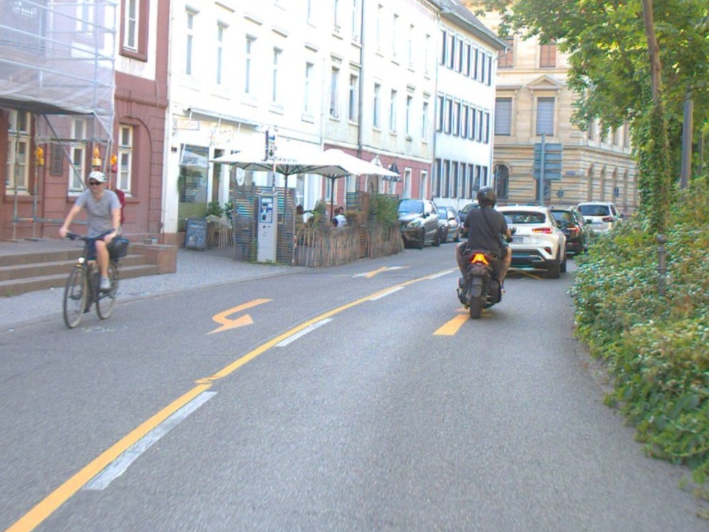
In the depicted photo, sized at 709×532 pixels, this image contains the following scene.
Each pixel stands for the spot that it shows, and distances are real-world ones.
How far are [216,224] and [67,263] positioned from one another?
12.7 metres

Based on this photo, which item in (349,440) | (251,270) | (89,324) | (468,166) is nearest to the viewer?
(349,440)

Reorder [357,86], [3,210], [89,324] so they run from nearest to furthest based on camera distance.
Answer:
[89,324], [3,210], [357,86]

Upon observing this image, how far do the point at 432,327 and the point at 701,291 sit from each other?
439 cm

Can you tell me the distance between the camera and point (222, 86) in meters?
33.1

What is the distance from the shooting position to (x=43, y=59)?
20.2m

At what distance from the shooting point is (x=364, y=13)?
47762 millimetres

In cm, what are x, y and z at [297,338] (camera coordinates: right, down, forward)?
(-64, 78, 1261)

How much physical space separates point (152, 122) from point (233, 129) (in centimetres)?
604

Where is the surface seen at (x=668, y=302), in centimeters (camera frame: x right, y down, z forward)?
(297, 32, 1075)

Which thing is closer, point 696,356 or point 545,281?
point 696,356

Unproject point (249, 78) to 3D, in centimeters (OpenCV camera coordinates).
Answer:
(-338, -574, 3560)

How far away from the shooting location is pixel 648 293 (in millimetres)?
12295

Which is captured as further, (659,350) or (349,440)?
(659,350)

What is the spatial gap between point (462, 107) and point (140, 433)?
5986 centimetres

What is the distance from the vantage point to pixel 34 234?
22.1 metres

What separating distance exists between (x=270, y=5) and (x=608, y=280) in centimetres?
2667

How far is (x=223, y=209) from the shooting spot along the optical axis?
3226 cm

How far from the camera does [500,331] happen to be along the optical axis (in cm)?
1342

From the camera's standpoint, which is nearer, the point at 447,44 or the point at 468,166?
the point at 447,44

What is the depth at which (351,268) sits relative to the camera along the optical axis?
26.8 metres

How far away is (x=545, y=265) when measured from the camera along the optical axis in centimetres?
2379

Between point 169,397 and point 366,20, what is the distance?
40502mm
